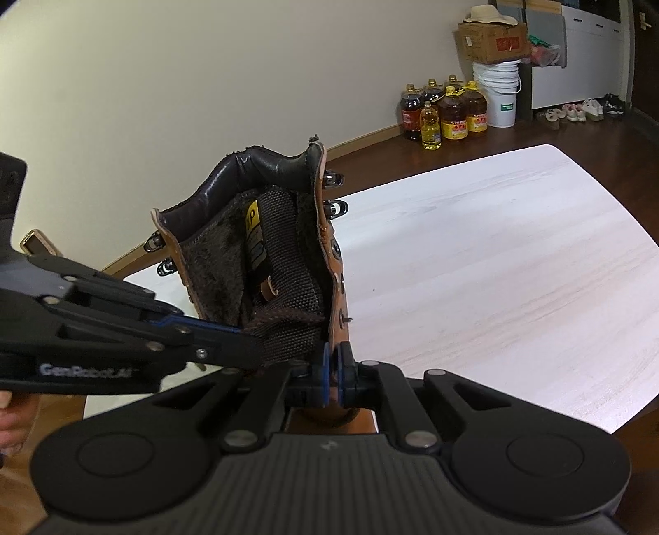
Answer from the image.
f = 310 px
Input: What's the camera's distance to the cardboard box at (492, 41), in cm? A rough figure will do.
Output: 109 centimeters, roughly.
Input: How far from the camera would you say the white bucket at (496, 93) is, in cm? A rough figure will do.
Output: Estimated at 130 centimeters.
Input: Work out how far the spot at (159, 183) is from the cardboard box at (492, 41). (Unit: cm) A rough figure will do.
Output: ~201 centimeters
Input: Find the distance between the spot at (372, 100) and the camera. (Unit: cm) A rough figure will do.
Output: It's 154 centimeters away.
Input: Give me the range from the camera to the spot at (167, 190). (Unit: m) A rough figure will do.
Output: It's 1.53 meters away.
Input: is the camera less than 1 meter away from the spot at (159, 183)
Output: Nope.
